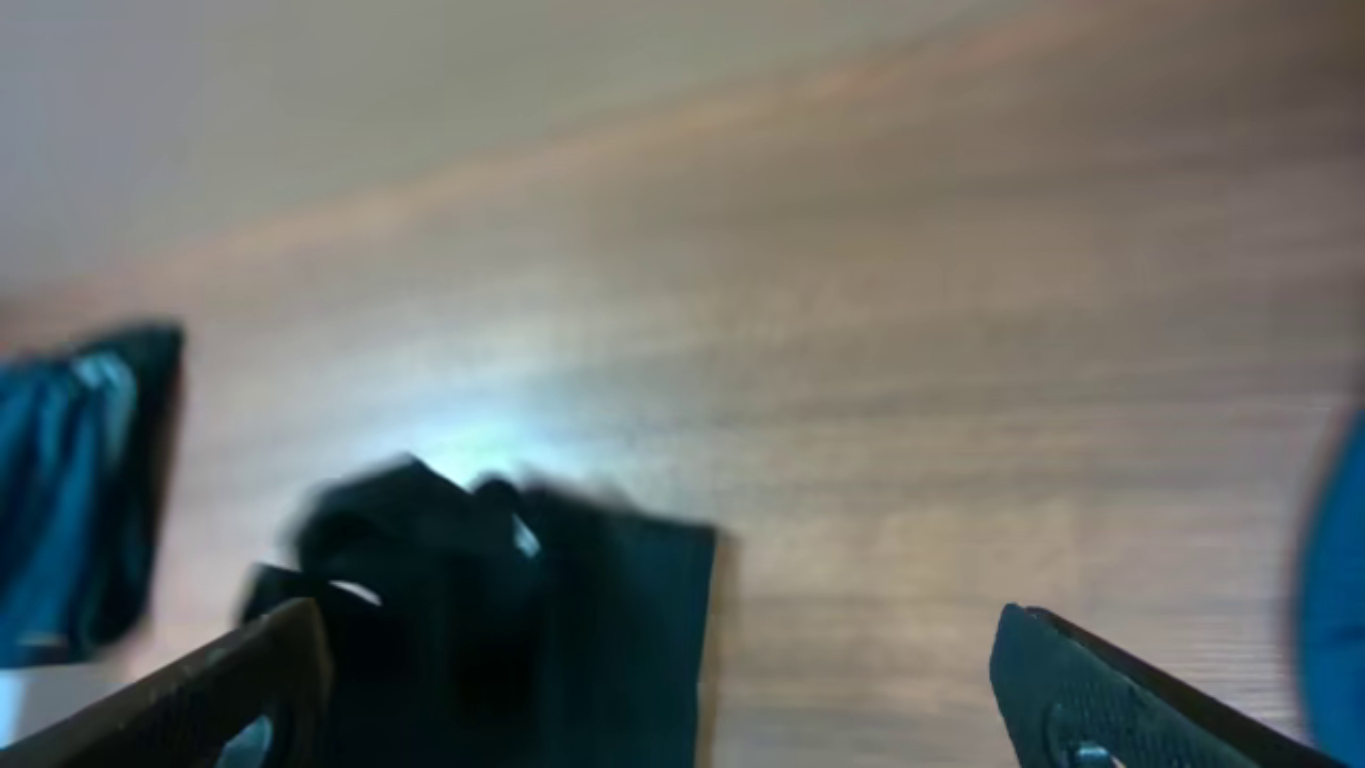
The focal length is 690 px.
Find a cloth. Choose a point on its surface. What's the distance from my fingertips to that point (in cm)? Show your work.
Where the fingertips would meet: at (674, 636), depth ≈ 9.5 cm
Cloth: at (88, 395), depth ≈ 54.8 cm
Ahead = object depth - fingertip depth = 54.8 - 9.5 = 45.3 cm
Right of the fingertips ≈ -47.0 cm
Down from the fingertips ≈ -2.4 cm
Straight-line distance = √(ahead² + right² + down²) = √(45.3² + (-47.0)² + (-2.4)²) = 65.3 cm
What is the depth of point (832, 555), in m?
0.374
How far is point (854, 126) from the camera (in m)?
0.431
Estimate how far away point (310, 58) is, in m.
0.417
